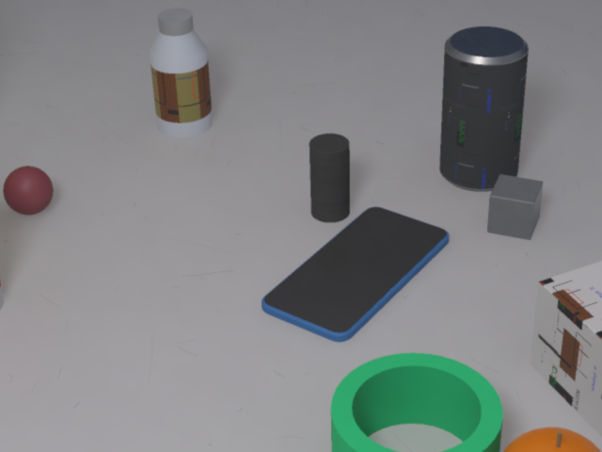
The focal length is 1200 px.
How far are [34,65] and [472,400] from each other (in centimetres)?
67.4

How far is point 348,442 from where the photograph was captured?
68.0 centimetres

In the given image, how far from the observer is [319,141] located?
0.935 meters

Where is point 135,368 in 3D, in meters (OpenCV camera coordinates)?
(-0.112, 0.097, 0.814)

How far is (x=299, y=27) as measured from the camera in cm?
127.1

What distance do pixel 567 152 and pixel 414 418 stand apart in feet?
1.224

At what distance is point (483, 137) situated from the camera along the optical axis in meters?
0.956

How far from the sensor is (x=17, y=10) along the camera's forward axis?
1.329 metres

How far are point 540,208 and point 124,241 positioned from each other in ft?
1.083

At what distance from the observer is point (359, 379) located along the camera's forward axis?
28.56 inches

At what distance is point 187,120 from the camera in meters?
1.069

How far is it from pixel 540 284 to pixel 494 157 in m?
0.223

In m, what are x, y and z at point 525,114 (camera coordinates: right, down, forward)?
(0.206, -0.103, 1.098)

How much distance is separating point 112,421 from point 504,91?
39.9 cm

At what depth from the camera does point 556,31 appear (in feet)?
4.087

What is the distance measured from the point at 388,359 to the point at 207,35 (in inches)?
24.13

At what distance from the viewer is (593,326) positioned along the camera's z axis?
0.725m

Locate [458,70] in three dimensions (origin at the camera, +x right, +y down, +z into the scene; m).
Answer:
(0.123, -0.122, 0.934)
